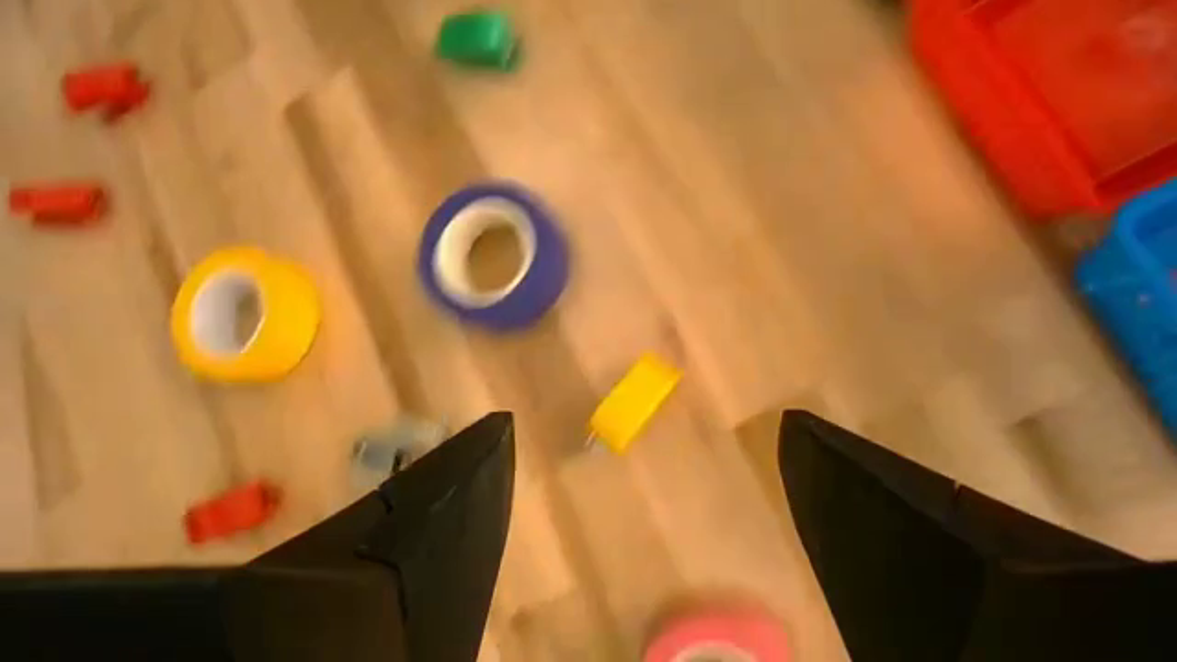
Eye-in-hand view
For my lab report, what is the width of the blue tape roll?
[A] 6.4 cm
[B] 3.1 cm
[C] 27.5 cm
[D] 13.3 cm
A

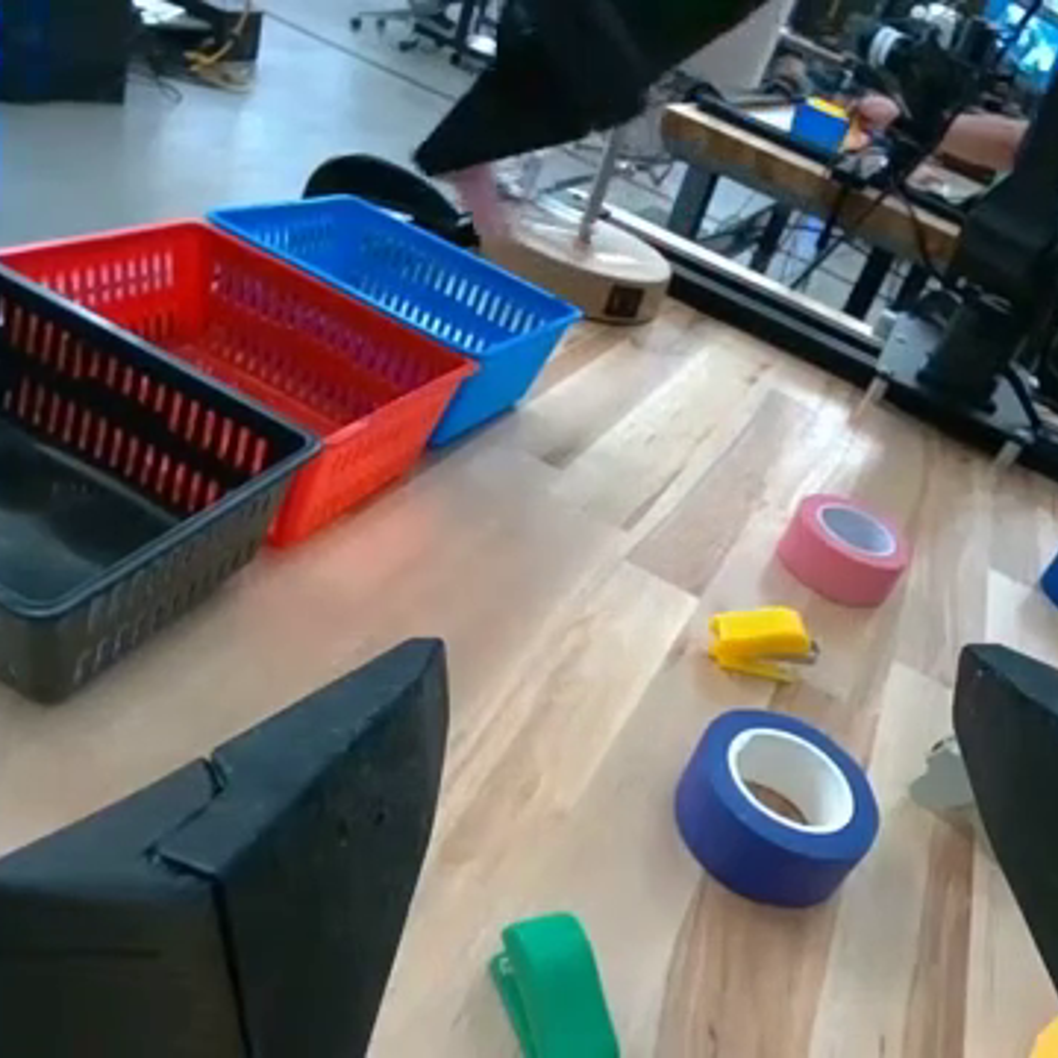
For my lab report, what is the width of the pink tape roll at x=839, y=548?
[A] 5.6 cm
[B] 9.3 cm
A

